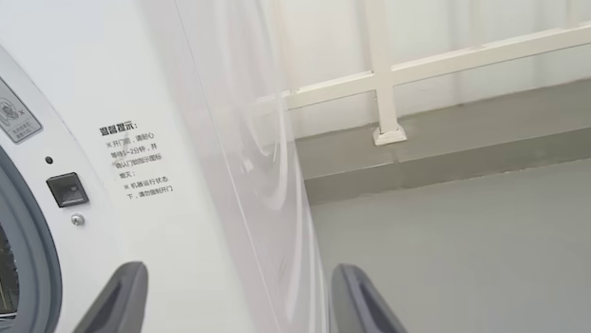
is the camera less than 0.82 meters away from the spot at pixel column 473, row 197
No.
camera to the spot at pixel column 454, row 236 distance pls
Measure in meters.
Around 0.939 meters.
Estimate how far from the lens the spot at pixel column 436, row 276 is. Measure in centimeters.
Somewhere near 84.2 centimeters.
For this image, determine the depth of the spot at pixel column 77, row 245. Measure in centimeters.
30.6 centimeters or so.
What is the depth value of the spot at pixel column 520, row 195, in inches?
Its depth is about 40.2 inches.
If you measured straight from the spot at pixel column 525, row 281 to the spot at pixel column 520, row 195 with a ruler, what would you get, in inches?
That's roughly 11.0 inches.
